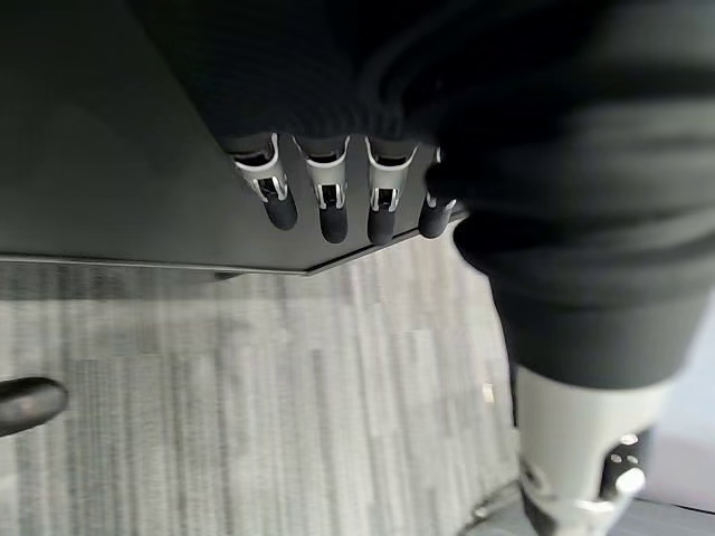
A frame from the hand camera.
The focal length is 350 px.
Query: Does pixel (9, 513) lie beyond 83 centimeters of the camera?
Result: No
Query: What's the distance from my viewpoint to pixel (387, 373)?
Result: 88.1 centimeters
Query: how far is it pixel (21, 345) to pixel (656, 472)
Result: 152.5 centimeters
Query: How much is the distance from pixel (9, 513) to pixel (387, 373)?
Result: 68.1 centimeters
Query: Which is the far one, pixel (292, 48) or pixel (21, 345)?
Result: Pixel (21, 345)
